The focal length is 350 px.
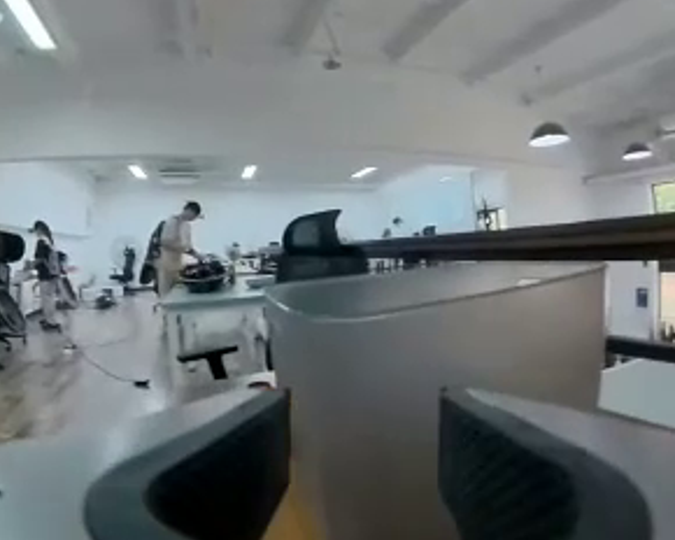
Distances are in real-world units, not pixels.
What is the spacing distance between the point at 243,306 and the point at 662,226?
1844mm

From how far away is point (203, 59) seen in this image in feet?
11.688

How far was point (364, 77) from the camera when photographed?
4.285 meters

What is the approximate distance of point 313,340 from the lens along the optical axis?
0.241m

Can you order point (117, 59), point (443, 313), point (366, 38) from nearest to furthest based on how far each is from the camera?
point (443, 313)
point (117, 59)
point (366, 38)

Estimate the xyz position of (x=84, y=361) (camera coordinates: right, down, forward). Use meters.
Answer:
(-2.376, 0.925, 2.949)

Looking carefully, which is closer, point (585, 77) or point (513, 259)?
point (513, 259)

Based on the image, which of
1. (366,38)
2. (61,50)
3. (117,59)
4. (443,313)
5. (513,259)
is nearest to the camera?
(443,313)

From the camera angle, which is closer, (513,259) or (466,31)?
(513,259)

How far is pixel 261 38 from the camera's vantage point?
3.541 m

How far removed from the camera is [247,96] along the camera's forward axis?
12.556ft

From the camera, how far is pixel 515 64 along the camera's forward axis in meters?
3.941

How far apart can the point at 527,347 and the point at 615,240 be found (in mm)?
430

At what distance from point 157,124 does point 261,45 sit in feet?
5.198

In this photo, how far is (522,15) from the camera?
316.3 centimetres

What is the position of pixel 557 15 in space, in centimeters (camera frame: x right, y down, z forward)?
(267.0, -302.8, 307.1)

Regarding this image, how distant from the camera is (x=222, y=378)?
137.5 centimetres

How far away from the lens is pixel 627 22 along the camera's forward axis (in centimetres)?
276.3

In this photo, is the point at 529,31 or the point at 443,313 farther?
the point at 529,31

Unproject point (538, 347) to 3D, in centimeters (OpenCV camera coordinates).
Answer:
(17.3, 7.2, 27.8)

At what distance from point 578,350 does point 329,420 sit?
249mm

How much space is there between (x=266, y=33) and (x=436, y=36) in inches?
84.11

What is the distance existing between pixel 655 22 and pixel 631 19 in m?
0.348
